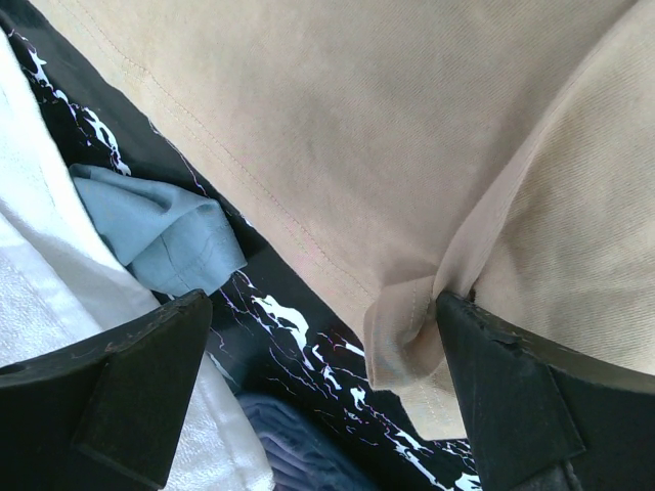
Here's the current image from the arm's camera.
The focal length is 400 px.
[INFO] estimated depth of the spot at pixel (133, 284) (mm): 267
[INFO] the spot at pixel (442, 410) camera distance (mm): 160
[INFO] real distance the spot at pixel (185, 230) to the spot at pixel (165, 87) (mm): 77
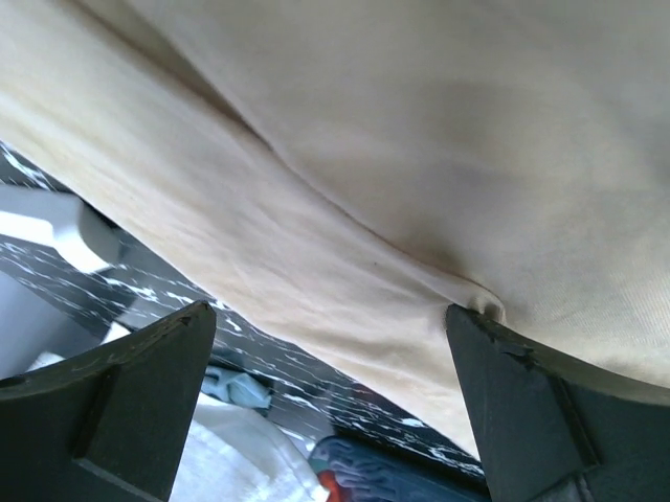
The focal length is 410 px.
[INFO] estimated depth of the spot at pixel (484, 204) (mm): 106
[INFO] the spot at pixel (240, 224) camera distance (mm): 153
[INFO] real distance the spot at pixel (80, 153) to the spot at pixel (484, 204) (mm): 158
